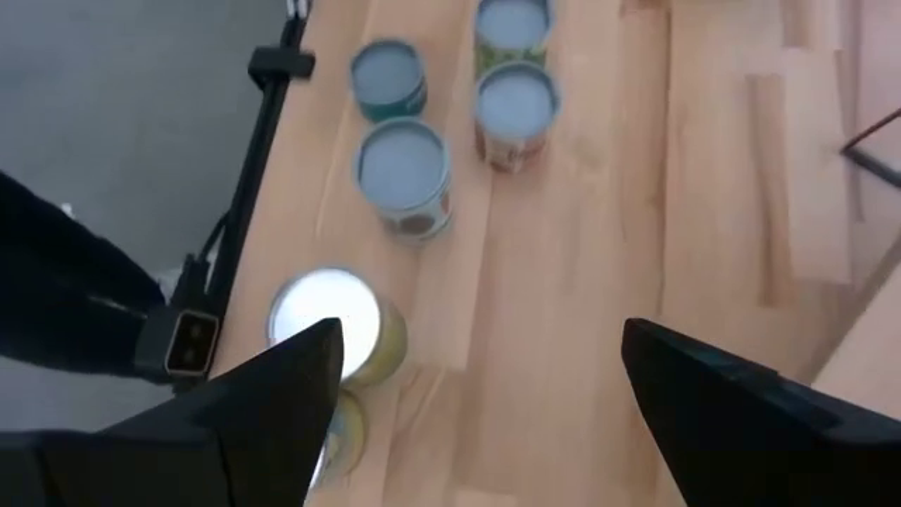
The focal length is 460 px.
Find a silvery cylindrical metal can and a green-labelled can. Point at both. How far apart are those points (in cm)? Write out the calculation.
Silvery cylindrical metal can: pixel (401, 166), depth ≈ 30.2 cm
Green-labelled can: pixel (514, 21), depth ≈ 35.4 cm
Difference across the image ≈ 14.8 cm
Depth difference = 35.4 − 30.2 = 5.2 cm
Total distance = √(difference across the image² + depth difference²) = √(14.8² + 5.2²) = 15.7 cm
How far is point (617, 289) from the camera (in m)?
0.346
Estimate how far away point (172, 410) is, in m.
0.064
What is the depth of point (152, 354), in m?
0.300
